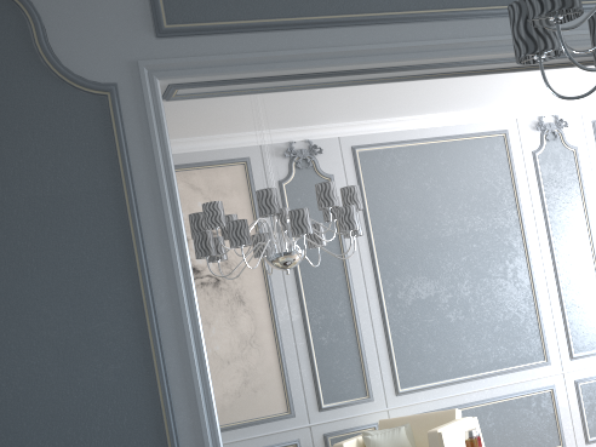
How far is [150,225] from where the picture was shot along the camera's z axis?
12.2ft

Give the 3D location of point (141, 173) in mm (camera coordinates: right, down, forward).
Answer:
(-524, -164, 3726)

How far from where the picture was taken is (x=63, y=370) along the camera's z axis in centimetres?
355

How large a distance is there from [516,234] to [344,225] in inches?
103

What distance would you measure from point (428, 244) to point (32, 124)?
184 inches

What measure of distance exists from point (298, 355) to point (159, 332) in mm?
3941

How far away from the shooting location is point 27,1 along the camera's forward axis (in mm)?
3706

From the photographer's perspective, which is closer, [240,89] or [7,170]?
[7,170]

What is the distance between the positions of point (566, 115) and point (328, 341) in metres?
2.67

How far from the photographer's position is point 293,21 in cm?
395

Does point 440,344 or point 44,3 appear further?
point 440,344

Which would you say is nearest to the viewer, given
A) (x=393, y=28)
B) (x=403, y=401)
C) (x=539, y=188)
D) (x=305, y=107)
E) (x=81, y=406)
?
(x=81, y=406)

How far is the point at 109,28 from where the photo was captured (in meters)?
3.78

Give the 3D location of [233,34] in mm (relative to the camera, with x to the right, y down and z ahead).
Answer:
(-223, -664, 3899)

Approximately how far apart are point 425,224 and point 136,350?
15.0 ft

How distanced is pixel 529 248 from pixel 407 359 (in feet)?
4.37

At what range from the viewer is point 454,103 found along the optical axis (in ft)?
25.5

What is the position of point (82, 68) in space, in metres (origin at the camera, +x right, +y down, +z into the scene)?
(-0.71, -0.51, 3.73)

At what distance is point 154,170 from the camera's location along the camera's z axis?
12.3ft

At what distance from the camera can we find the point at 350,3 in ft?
13.2

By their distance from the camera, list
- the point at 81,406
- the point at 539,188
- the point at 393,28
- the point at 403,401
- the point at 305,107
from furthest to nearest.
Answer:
the point at 539,188, the point at 403,401, the point at 305,107, the point at 393,28, the point at 81,406

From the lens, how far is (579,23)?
2438 mm

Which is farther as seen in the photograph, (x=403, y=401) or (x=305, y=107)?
(x=403, y=401)
